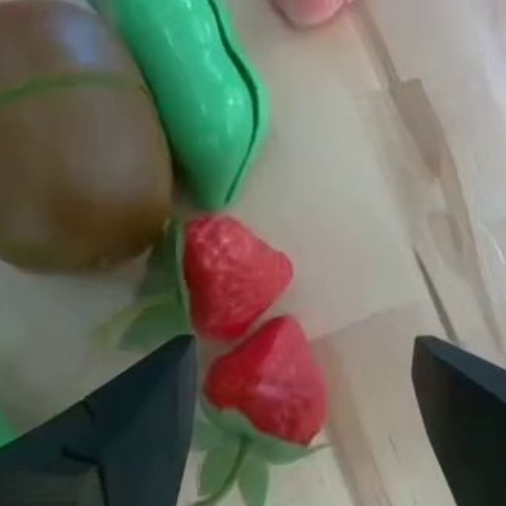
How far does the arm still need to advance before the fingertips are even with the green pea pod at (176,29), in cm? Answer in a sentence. Ignoring sideways offset, the green pea pod at (176,29) is ahead of the fingertips along the gripper's pointing direction by 4.0 cm.
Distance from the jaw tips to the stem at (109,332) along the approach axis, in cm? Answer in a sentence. The forward distance from the fingertips along the gripper's pointing direction to the stem at (109,332) is 2.9 cm.
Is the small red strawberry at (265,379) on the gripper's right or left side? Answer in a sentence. Relative to the gripper, the small red strawberry at (265,379) is on the left.
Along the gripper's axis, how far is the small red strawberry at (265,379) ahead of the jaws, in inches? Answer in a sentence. The forward distance from the fingertips along the gripper's pointing direction to the small red strawberry at (265,379) is 0.4 in.
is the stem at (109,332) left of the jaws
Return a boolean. True
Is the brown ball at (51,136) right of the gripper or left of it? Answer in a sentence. Measured against the claw, the brown ball at (51,136) lies left.
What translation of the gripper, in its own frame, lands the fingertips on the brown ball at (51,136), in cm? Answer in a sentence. It's 5.5 cm to the left, 4.6 cm up and 0.8 cm forward.
